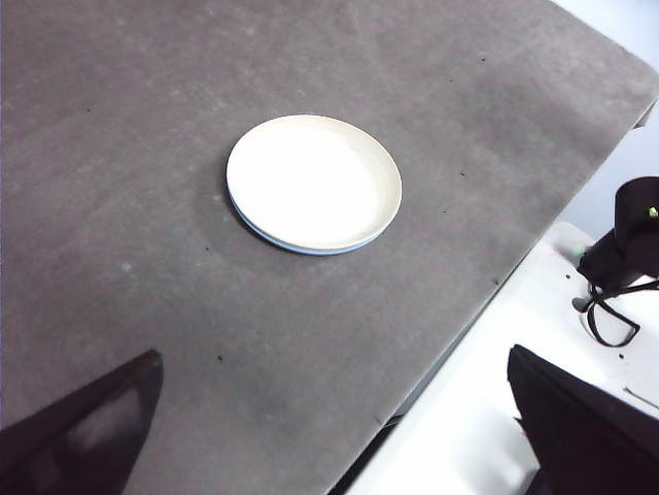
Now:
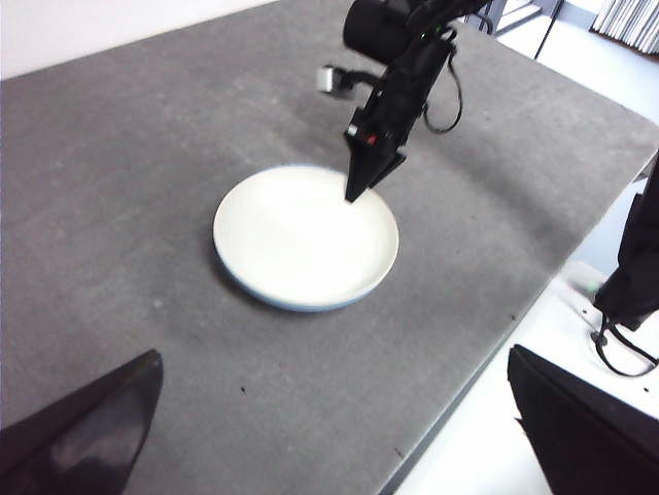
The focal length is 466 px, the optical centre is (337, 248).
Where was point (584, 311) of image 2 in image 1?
[567, 277]
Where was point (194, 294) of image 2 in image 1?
[168, 256]
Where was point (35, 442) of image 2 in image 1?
on the gripper
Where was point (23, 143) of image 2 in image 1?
out of view
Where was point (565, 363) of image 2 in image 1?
[544, 329]
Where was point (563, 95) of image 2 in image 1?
[564, 34]
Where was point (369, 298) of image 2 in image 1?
[351, 261]
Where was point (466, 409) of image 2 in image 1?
[445, 376]
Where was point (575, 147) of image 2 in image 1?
[571, 96]
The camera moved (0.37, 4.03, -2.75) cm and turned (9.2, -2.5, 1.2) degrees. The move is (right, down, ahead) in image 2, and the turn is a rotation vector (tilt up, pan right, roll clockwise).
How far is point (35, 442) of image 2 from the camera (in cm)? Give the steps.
In image 1: it moves with the camera, so can't triangulate
Depth ~ 7.9 cm
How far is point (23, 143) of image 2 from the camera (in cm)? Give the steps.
In image 1: out of view, so can't triangulate
Depth ~ 63.3 cm
